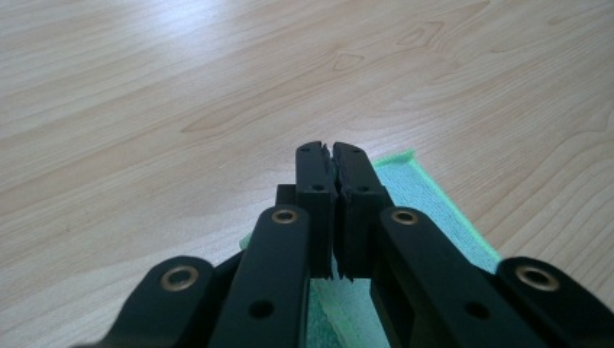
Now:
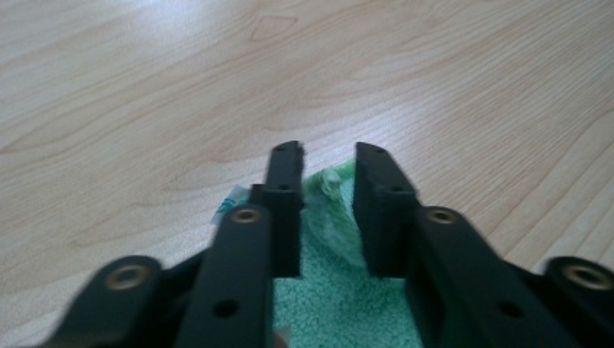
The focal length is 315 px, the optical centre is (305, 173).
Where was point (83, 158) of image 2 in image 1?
[232, 139]
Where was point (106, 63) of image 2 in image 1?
[240, 78]
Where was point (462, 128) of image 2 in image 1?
[476, 137]
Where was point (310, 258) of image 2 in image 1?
hidden
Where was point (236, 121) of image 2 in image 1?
[328, 122]
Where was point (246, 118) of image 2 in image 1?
[334, 121]
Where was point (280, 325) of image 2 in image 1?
hidden
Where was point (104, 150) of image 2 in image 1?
[245, 134]
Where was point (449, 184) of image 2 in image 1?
[468, 173]
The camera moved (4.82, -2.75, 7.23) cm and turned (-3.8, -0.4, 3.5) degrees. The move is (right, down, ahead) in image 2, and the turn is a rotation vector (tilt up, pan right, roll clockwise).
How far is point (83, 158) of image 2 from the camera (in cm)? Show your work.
Same point in image 1: (232, 139)
Lens distortion: small
Corrected for the turn = (232, 139) rotated by (3.8, 0.4, -3.5) degrees = (231, 122)
Parallax in x = 231 - 83 = 148 px
Pixels from centre = 231 - 305 = -74 px
Depth = (focal length * move right - pixels from centre * move ahead) / parallax = (315 * 4.82 - (-74) * 7.23) / 148 = (1518.3 - (-535.02)) / 148 = 2053.32 / 148 = 13.9 cm
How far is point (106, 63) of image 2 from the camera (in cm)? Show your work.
Same point in image 1: (240, 78)
Lens distortion: small
Corrected for the turn = (240, 78) rotated by (3.8, 0.4, -3.5) degrees = (234, 59)
Parallax in x = 234 - 106 = 128 px
Pixels from centre = 234 - 305 = -71 px
Depth = (focal length * move right - pixels from centre * move ahead) / parallax = (315 * 4.82 - (-71) * 7.23) / 128 = (1518.3 - (-513.33)) / 128 = 2031.63 / 128 = 15.9 cm
